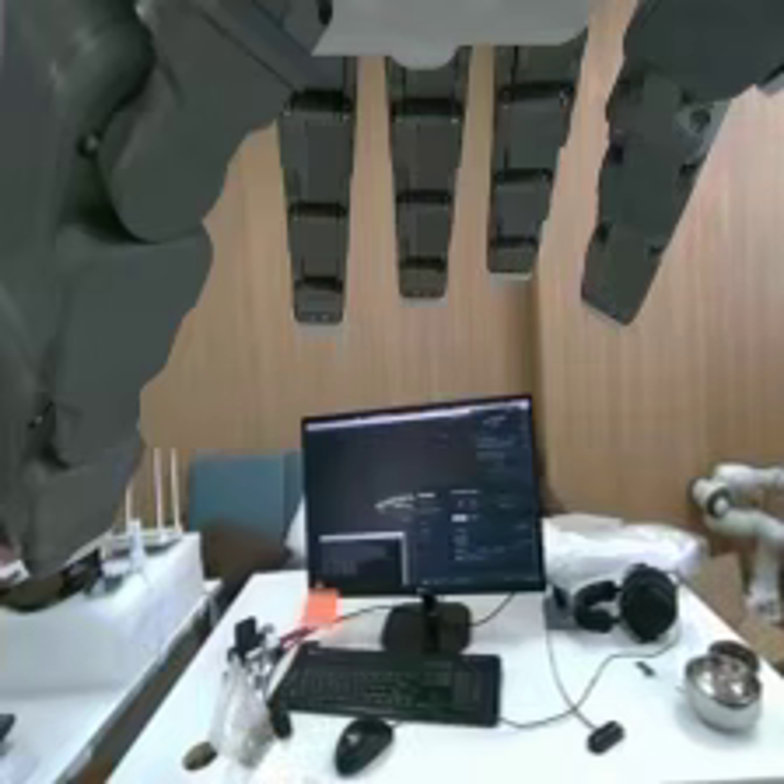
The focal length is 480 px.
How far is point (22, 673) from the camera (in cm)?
107.4
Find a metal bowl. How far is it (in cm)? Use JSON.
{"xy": [726, 691], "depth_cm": 78.5}
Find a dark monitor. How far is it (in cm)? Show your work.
Pixel: (435, 498)
Edge pixels: (308, 508), (535, 493)
Apparent size = sqrt((535 - 308)^2 + (508 - 493)^2) = 227 px
Physical size: about 52.4 cm
Depth = focal length * physical size / apparent size = 480 * 52.4 / 227 = 110.8 cm
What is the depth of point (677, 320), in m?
2.624
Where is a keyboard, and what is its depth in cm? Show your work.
Pixel: (397, 687)
Edge pixels: (286, 679), (499, 692)
Apparent size = sqrt((499 - 286)^2 + (692 - 679)^2) = 213 px
Physical size: about 43.0 cm
Depth = focal length * physical size / apparent size = 480 * 43.0 / 213 = 96.9 cm
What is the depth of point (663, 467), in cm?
265.5
